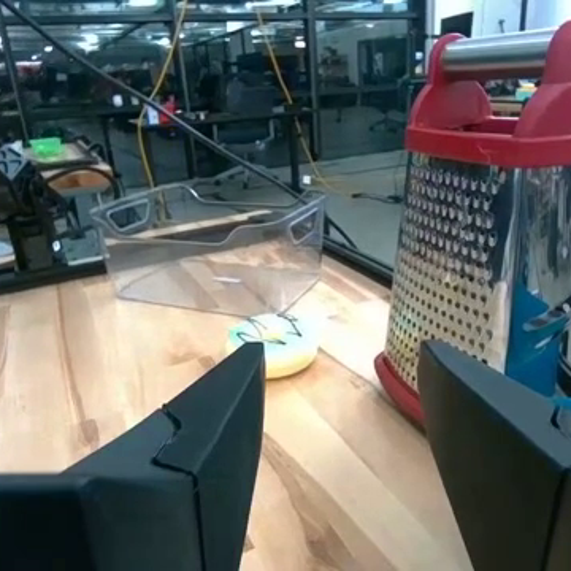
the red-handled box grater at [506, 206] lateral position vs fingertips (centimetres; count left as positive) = -9.6
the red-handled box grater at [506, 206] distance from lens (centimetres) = 27.4
